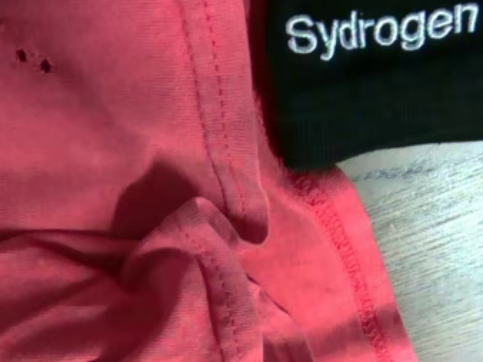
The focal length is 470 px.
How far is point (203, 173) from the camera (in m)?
0.142
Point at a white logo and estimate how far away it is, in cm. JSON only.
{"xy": [422, 26], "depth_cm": 11.9}
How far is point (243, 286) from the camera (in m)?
0.145
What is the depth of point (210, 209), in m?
0.142
